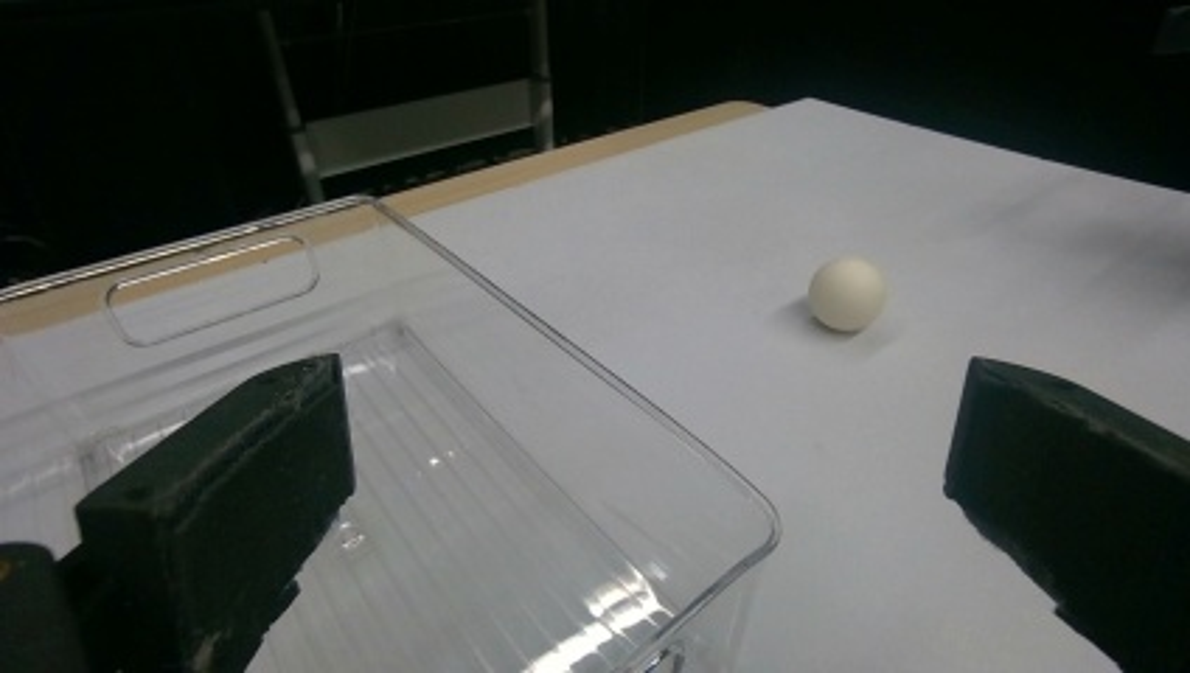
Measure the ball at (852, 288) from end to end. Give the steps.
Physical size ≈ 4.1 cm
Edge pixels: (818, 323), (873, 268)
Size in pixels = √((873 - 818)² + (323 - 268)²) = 78 px
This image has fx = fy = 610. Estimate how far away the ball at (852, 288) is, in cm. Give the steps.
Depth = focal length × physical size / size in pixels = 610 × 4.1 / 78 = 32.1 cm
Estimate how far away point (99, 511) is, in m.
0.05
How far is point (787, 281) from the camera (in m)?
0.39
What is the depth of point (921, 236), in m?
0.44
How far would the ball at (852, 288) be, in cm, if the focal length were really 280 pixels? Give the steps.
Depth = focal length × physical size / size in pixels = 280 × 4.1 / 78 = 14.7 cm
